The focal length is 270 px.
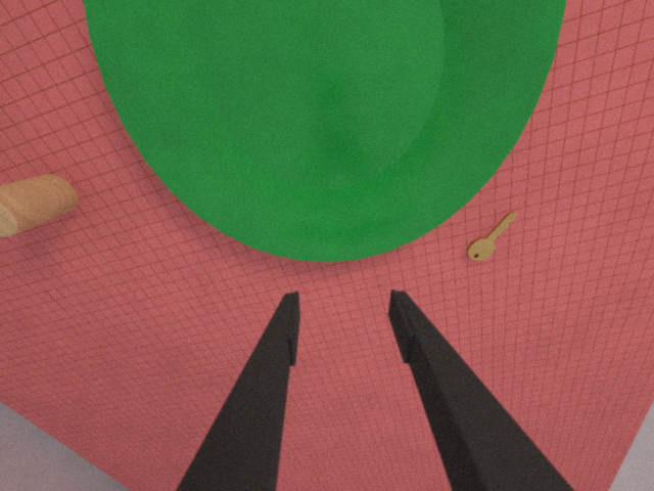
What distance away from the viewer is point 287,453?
38.8cm

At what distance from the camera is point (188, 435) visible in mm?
367

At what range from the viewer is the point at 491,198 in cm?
20.0

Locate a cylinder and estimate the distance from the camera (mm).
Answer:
(34, 203), 172 mm

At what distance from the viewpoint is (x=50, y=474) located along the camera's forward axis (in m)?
0.379

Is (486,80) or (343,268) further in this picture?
(343,268)

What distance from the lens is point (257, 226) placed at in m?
0.196

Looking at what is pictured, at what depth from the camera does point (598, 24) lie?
151mm

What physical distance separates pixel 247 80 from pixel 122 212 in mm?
143

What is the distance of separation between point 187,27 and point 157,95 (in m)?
0.041

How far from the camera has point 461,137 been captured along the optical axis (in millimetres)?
169

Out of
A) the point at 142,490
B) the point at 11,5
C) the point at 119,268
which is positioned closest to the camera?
the point at 11,5

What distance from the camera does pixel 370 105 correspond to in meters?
0.168

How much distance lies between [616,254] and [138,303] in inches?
16.74

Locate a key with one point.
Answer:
(486, 242)

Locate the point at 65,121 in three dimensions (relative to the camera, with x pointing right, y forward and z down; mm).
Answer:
(-174, 178, -83)

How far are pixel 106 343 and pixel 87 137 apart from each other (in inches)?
8.38

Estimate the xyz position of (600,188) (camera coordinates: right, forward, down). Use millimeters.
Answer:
(201, 196, -42)

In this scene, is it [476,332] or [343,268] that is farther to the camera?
[476,332]

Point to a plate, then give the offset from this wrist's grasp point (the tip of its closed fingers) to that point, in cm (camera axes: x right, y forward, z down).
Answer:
(324, 109), offset (-1.0, 4.5, -11.3)
